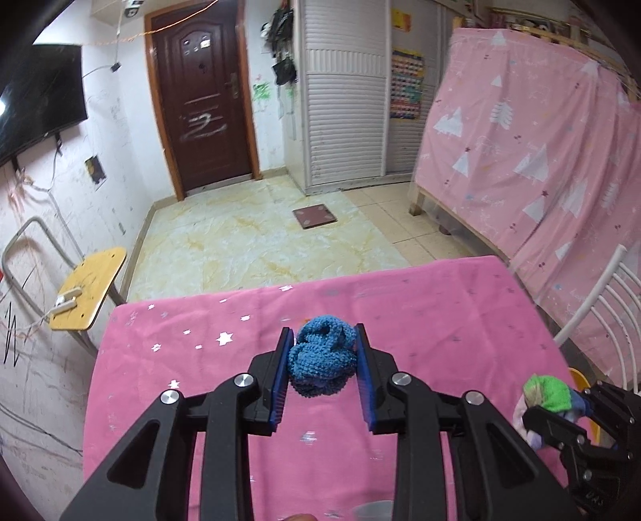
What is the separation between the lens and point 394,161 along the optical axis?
82.96 inches

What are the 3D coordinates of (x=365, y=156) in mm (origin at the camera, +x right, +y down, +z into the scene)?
(378, -1008, 1947)

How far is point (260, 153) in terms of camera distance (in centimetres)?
218.9

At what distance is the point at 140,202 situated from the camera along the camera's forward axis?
1.740 meters

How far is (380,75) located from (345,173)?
935 millimetres

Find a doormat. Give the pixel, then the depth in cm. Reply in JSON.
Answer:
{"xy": [315, 217], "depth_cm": 178.4}

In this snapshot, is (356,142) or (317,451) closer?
(317,451)

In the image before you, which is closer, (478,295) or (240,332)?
(240,332)

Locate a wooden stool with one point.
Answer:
[88,295]

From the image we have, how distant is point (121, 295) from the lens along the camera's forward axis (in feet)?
3.879

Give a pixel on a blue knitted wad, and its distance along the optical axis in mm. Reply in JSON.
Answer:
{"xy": [323, 363], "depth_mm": 97}

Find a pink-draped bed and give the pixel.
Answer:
[541,140]

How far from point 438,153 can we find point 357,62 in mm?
941

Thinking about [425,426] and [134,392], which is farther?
[134,392]

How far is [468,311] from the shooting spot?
0.830 ft

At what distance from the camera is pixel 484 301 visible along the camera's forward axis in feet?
0.862

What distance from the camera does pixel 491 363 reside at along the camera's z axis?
0.204 metres

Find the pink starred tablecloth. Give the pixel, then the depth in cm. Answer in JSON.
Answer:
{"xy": [441, 313], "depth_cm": 25.6}

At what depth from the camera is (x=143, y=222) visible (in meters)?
1.748

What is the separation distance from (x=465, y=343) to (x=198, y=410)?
0.254m

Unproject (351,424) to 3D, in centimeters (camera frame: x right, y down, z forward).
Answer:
(2.5, 12.6, 17.8)

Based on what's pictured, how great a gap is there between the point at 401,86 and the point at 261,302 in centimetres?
223.3
